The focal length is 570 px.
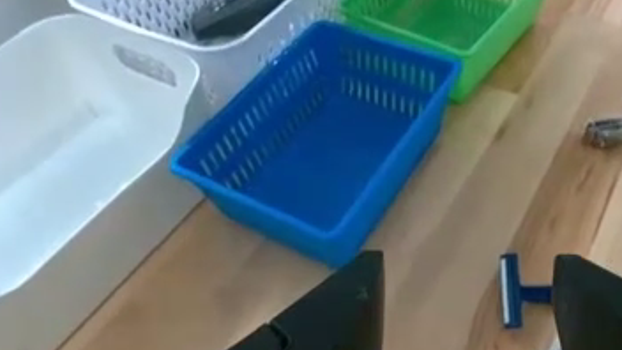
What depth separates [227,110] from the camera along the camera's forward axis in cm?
35.3

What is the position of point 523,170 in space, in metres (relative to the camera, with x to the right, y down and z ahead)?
(0.139, -0.003, 0.357)

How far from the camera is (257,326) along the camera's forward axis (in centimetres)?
32.2

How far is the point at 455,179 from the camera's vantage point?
0.36m

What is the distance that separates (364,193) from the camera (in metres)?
0.29

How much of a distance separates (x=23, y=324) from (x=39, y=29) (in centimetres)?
19.1

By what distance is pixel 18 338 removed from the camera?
1.018 feet

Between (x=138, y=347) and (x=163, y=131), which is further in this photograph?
(x=163, y=131)

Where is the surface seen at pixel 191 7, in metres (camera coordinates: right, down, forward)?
(-0.095, -0.137, 0.498)

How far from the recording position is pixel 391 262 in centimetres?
33.1

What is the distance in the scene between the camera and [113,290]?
0.35 meters

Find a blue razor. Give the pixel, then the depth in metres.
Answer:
[516,290], 0.289 metres

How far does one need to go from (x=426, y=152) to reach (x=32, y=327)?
0.802 feet

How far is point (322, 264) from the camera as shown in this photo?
340 millimetres

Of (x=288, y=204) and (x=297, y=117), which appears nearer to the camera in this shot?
(x=288, y=204)

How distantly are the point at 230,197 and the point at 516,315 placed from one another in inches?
6.35

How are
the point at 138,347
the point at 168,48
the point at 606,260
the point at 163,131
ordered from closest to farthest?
the point at 606,260 < the point at 138,347 < the point at 168,48 < the point at 163,131

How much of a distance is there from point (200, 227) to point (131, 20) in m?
0.18
